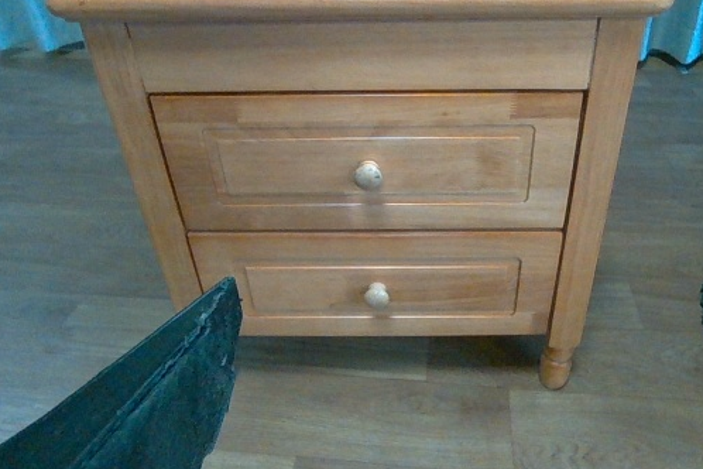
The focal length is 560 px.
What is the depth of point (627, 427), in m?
0.64
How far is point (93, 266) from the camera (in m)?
0.90
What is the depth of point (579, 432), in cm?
63.8
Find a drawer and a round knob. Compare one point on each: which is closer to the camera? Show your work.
Drawer: pixel (256, 161), depth ~ 50.7 cm
Round knob: pixel (376, 295), depth ~ 57.8 cm
Comparison: 50.7 < 57.8
Answer: drawer
